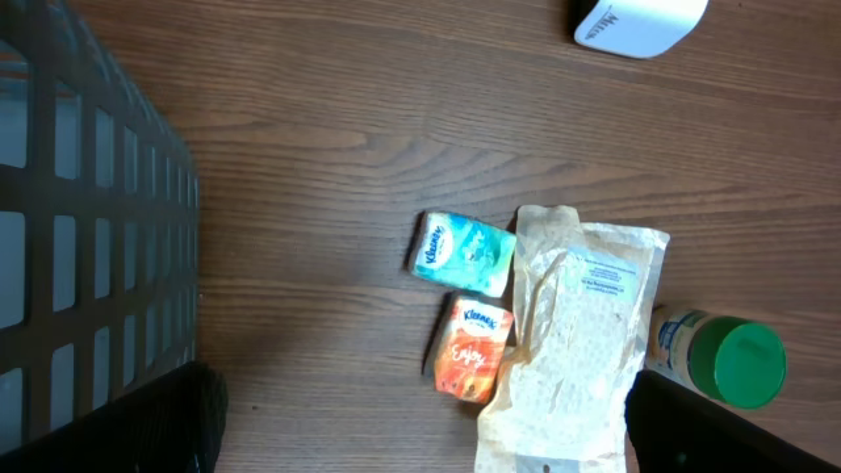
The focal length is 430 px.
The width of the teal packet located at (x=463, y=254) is 0.073 m.
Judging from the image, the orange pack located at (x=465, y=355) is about 0.075 m long.
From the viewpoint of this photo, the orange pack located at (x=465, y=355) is 0.331 m away.
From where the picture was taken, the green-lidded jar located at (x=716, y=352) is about 0.312 m away.
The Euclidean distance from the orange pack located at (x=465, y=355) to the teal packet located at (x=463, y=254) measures 0.079 m.
